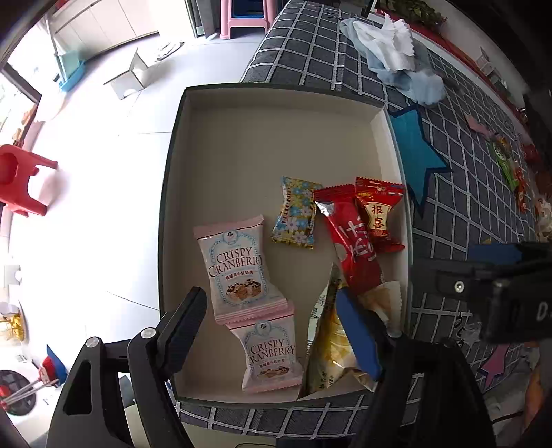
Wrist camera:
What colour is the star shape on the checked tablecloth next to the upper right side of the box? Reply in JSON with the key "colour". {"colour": "blue"}
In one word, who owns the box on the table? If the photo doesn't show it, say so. Unknown
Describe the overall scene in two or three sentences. An open, shallow box holding several small snack packets sits on a table covered with a dark checked cloth. Black gripper parts reach in from the bottom and right edges of the view. Beyond the table is a pale floor with a few items of furniture, including a small stool.
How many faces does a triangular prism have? Five faces
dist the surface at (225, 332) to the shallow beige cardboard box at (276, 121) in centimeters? 21.3
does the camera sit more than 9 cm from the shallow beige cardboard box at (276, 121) yes
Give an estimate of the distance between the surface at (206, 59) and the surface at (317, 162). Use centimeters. 126.2
